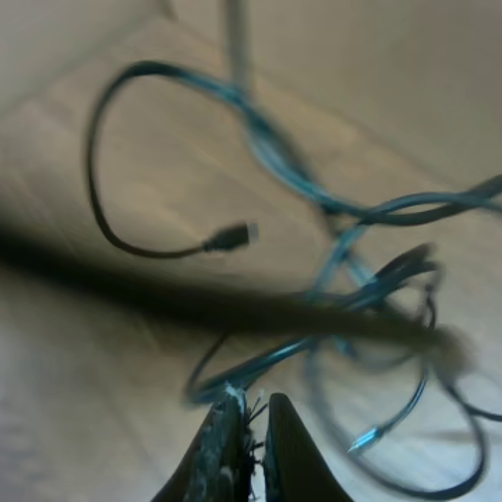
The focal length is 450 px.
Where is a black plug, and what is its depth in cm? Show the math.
Position in the image: (232, 237)
Edges: (202, 247), (255, 229)
Apparent size = √((255 − 202)² + (247 − 229)²) = 56 px
Actual size ≈ 6.8 cm
Distance = focal length × actual size ÷ apparent size = 450 × 6.8 ÷ 56 = 54.6 cm
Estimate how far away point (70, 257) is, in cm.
58.2
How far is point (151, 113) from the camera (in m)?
0.704
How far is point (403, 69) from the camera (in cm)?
49.0
